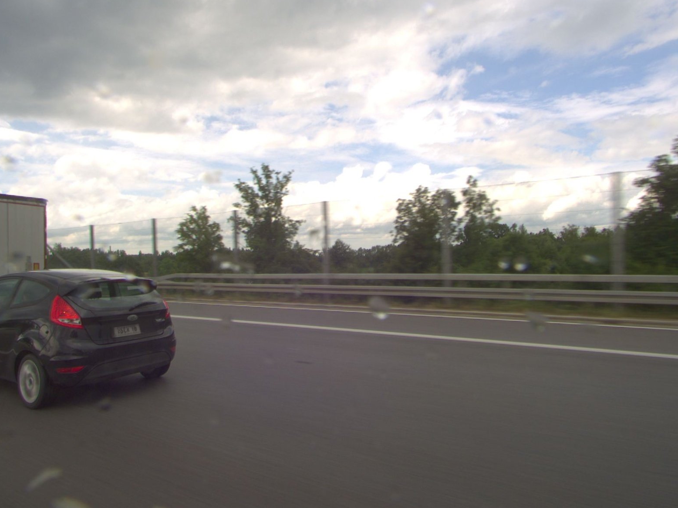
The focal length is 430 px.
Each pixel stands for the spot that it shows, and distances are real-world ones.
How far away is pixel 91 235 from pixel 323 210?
1681cm

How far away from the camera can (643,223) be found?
25562 mm

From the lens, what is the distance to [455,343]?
831cm

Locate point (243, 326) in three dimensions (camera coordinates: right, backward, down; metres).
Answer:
(-2.40, -10.57, 1.76)

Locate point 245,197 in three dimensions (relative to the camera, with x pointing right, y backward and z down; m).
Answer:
(-8.74, -39.36, -5.04)

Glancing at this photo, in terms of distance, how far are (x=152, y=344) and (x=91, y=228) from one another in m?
26.1

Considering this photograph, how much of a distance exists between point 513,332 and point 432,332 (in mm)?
1801

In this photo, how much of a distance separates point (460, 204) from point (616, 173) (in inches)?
1255

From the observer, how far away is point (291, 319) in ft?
39.6

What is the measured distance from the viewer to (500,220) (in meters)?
44.5

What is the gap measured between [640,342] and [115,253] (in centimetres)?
2513

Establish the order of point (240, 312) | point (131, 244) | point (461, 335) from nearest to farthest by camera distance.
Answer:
point (461, 335), point (240, 312), point (131, 244)

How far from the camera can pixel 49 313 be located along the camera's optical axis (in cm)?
477

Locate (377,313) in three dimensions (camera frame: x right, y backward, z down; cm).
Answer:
(118, -1332, 180)

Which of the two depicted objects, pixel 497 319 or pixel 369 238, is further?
pixel 369 238

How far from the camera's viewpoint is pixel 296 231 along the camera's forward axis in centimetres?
3905

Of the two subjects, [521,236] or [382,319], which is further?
[521,236]

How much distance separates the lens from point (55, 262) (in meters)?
15.0

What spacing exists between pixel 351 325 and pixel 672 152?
1166 inches

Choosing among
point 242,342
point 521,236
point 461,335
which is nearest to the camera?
point 242,342

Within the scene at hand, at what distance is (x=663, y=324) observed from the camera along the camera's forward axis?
35.7 ft

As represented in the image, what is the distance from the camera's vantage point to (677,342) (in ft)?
28.1

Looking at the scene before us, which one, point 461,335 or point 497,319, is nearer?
point 461,335
